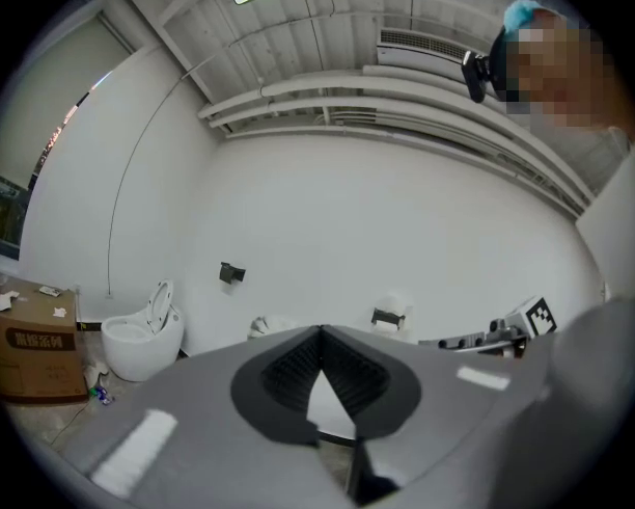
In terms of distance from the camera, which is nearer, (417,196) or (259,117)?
(417,196)

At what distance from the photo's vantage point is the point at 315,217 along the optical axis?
1114 mm

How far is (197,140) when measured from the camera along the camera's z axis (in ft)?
4.490

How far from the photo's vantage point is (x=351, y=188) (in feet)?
3.637

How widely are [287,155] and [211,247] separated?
3.687ft

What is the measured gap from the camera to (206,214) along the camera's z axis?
1.380 m

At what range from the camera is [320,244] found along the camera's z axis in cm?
106.4

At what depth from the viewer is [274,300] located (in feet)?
3.439

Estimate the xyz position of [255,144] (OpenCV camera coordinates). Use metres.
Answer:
(-0.696, -1.237, 1.482)

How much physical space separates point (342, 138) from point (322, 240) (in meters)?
1.015

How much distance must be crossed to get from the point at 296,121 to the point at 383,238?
164.2 cm

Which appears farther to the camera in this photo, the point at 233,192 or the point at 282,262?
the point at 233,192

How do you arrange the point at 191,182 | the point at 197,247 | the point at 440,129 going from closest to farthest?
the point at 440,129 → the point at 197,247 → the point at 191,182

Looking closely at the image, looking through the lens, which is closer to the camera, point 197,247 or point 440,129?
point 440,129

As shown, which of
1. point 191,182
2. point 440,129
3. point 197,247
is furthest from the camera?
point 191,182

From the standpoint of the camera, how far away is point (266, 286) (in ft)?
3.550

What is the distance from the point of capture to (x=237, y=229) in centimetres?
124.5

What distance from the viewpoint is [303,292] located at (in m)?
1.020

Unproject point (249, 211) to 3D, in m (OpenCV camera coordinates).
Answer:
(-0.584, -0.370, 1.257)

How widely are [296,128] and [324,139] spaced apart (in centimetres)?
32.4

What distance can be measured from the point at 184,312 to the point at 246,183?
4.583ft

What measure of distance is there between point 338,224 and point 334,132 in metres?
0.987

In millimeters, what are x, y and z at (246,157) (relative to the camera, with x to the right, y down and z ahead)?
(-776, -1061, 1459)
